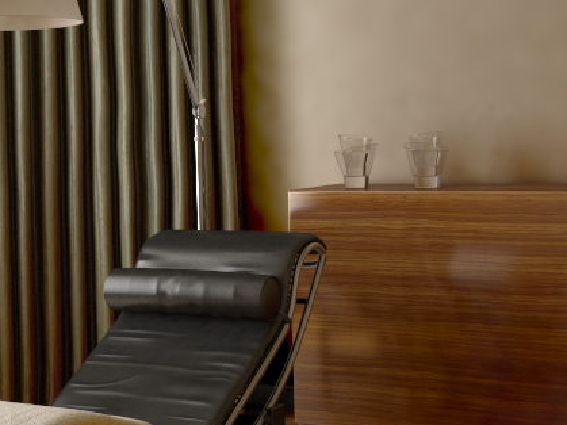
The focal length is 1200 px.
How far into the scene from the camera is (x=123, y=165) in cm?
448

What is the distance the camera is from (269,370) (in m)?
4.82

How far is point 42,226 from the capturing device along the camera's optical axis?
176 inches

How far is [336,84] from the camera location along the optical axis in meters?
4.57

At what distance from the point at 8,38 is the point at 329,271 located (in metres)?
1.47

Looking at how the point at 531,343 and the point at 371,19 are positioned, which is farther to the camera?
the point at 371,19

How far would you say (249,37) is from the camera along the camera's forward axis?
4.74m

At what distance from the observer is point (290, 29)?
465 centimetres

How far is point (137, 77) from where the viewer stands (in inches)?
178

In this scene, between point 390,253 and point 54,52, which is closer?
point 390,253

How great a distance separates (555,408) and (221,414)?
1.17 meters

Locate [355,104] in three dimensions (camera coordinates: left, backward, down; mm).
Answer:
(-273, -4543, -410)

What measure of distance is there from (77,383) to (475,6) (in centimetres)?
194

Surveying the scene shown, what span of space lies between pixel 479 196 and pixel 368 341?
0.64 metres

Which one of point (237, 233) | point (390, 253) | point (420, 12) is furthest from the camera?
point (420, 12)

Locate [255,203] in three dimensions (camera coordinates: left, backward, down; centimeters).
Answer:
(11, -479, -4)

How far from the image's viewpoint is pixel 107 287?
3671 millimetres

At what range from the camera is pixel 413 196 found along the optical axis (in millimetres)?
3980

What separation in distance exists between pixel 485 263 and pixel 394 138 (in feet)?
2.54

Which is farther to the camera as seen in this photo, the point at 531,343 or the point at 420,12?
the point at 420,12

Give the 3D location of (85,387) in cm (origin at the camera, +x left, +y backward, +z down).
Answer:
(57, -348, 50)

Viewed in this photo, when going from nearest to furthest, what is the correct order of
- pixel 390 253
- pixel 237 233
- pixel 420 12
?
pixel 237 233 → pixel 390 253 → pixel 420 12

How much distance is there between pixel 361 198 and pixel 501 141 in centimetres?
59
